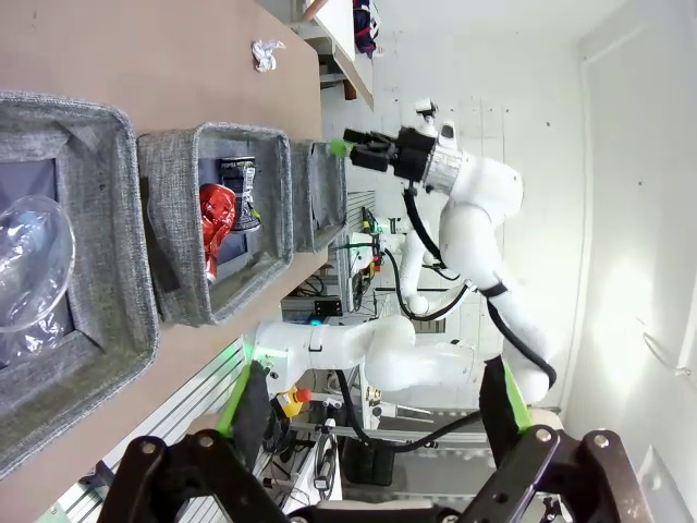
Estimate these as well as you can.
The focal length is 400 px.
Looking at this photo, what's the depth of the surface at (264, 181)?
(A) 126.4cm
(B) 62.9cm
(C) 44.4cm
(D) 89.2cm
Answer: (B)
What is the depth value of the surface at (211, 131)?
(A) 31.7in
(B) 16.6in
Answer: (B)
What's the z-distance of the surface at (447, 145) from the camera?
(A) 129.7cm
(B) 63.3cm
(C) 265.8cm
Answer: (B)
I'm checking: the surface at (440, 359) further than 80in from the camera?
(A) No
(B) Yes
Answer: (A)
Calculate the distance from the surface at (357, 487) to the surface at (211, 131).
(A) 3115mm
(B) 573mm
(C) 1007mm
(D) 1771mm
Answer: (A)
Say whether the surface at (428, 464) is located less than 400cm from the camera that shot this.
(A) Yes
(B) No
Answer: (A)
